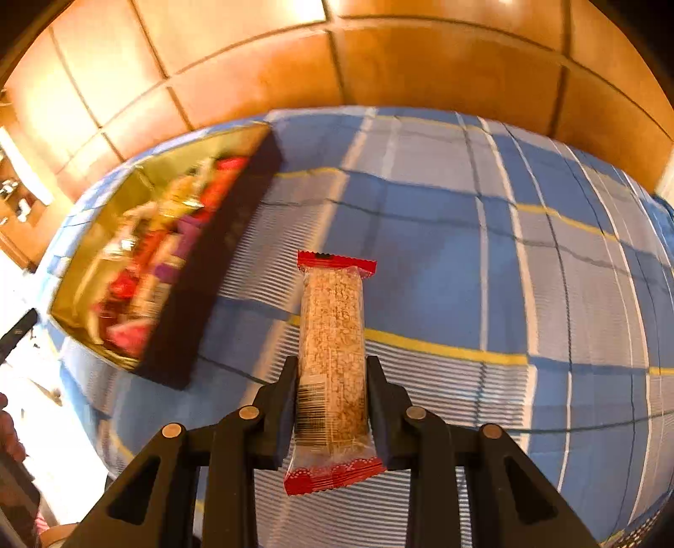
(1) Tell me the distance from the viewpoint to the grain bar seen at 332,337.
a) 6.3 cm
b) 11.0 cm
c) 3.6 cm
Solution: b
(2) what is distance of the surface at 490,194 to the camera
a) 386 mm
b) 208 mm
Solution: b
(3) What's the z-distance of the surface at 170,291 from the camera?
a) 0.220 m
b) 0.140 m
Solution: b
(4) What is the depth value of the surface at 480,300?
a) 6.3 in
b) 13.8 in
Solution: a
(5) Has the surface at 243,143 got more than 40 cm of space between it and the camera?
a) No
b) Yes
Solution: a
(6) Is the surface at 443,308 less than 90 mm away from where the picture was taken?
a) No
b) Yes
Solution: a
